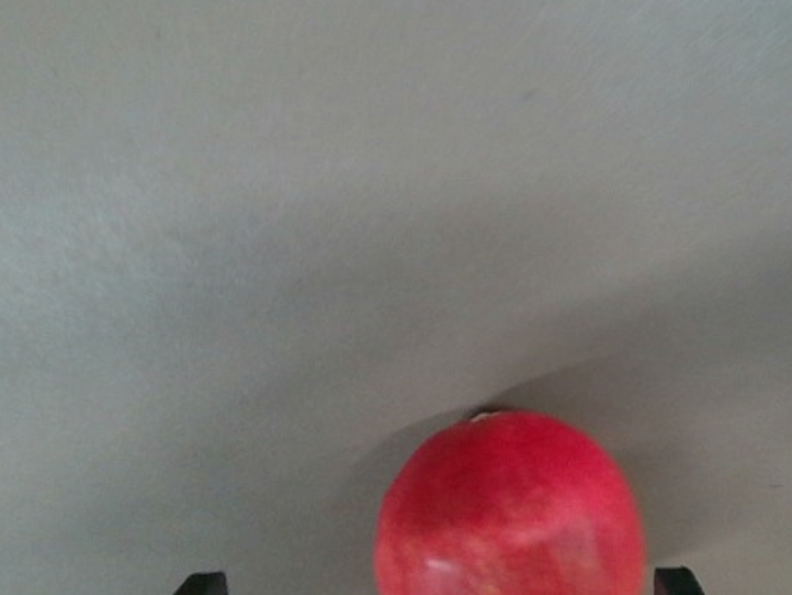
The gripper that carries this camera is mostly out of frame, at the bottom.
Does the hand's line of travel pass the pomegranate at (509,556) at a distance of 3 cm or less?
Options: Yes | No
Yes
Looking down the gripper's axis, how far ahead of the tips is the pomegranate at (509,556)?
0.014 m
